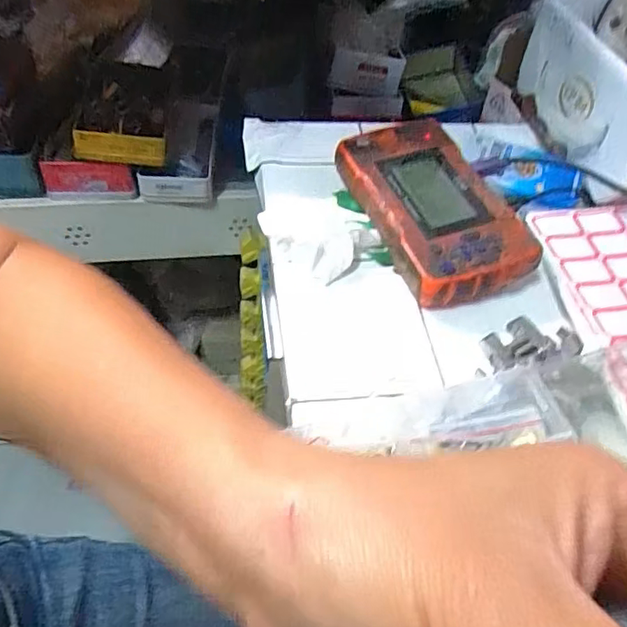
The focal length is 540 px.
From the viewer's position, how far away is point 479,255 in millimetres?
380

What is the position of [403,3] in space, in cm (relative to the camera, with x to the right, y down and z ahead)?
(10.8, -36.9, 64.9)

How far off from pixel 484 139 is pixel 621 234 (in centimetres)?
14.6

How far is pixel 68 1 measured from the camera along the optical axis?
726 mm

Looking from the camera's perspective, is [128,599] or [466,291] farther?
[128,599]

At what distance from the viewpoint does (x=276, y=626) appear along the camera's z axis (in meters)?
0.11

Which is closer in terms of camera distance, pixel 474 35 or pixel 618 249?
pixel 618 249

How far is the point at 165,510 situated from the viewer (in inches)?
5.46

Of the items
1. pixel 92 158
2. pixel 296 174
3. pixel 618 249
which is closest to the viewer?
pixel 618 249

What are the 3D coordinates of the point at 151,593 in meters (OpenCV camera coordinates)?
(-0.130, 0.226, 0.439)

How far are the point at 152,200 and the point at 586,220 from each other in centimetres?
46.0

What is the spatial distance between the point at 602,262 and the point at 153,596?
1.436 ft

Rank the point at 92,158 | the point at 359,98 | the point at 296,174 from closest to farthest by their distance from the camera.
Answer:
1. the point at 296,174
2. the point at 92,158
3. the point at 359,98

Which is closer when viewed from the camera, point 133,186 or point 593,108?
point 593,108

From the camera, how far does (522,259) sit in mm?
378

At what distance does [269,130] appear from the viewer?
503mm

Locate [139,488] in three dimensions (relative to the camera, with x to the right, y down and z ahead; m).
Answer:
(-0.047, 0.048, 0.148)

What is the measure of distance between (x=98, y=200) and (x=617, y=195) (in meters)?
0.54

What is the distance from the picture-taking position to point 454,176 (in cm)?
42.8

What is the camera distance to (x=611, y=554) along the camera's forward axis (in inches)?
3.78

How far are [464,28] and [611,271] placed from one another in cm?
49.1

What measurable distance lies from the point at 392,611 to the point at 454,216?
1.141 feet

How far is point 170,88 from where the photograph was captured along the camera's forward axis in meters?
0.68
